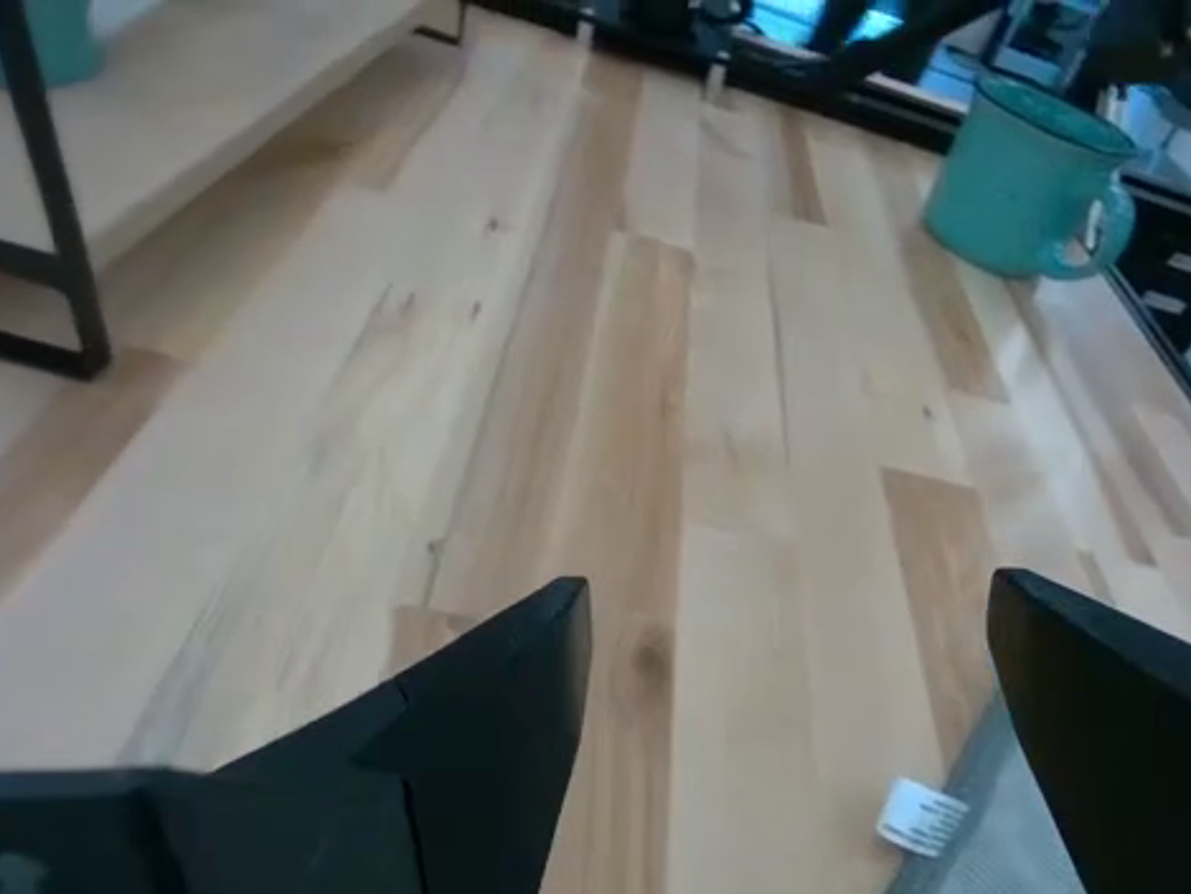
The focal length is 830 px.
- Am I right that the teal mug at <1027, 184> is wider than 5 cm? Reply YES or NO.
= YES
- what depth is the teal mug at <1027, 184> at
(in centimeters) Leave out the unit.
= 51.2
